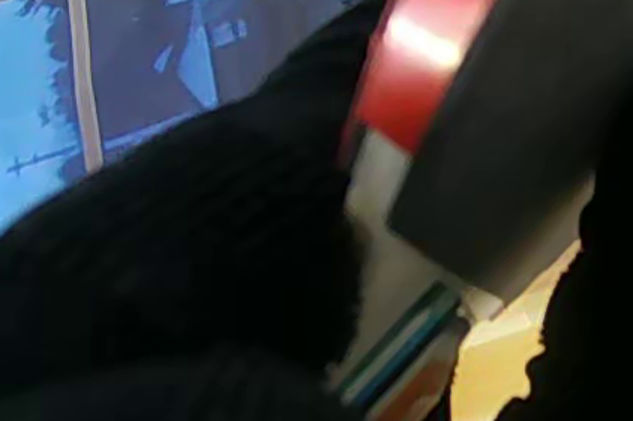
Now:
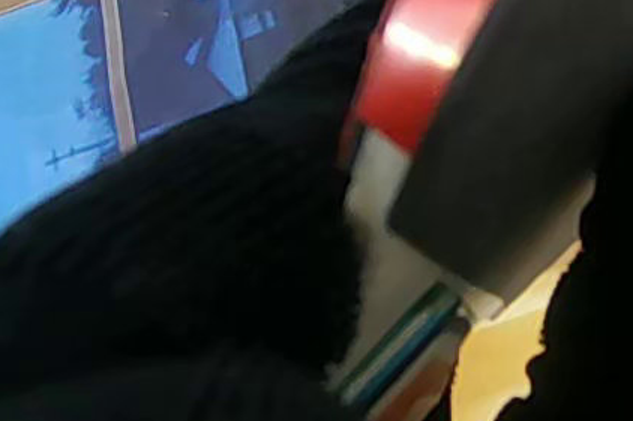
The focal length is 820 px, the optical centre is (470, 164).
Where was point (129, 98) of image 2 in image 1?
[96, 104]
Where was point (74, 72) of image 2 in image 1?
[39, 76]
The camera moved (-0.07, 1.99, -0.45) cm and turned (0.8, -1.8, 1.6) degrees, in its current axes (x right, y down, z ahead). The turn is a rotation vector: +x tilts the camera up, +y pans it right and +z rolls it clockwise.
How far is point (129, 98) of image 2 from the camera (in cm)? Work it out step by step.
Same point in image 1: (96, 104)
Lens distortion: small
With the camera's turn undone = (96, 104) rotated by (-0.8, 1.8, -1.6) degrees = (126, 126)
Parallax in y = 126 − 98 = 28 px
Pixels from centre = 126 − 164 = -38 px
Depth = (focal length × move down − pixels from centre × move ahead) / parallax = (820 × 1.99 − (-38) × (-0.45)) / 28 = (1631.8 − 17.1) / 28 = 1614.7 / 28 = 57.7 cm
